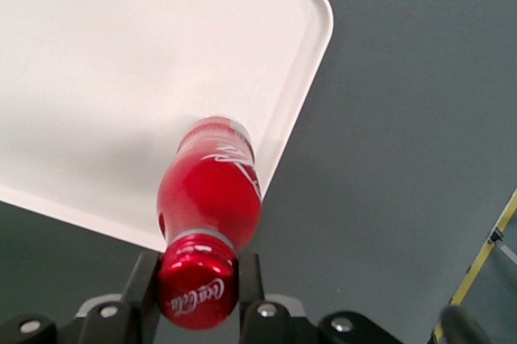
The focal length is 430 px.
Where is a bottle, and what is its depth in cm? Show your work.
Pixel: (209, 192)
Edge pixels: (159, 222), (257, 222)
Apparent size = 257 − 159 = 98 px
Real size ≈ 4.4 cm
Depth = focal length × real size / apparent size = 430 × 4.4 / 98 = 19.3 cm
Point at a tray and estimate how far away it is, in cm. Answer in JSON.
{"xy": [47, 35], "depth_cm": 34.6}
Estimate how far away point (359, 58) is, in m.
0.35
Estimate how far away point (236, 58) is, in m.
0.35
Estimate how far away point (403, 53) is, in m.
0.34
